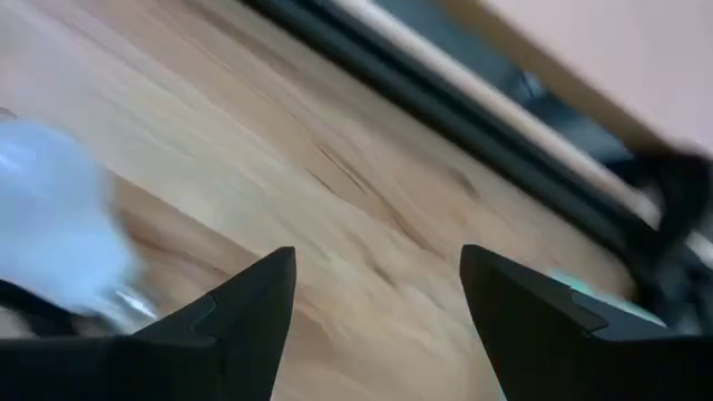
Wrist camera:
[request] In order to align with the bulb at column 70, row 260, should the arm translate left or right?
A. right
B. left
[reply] B.
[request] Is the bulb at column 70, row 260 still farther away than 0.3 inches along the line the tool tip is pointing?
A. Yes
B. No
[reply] A.
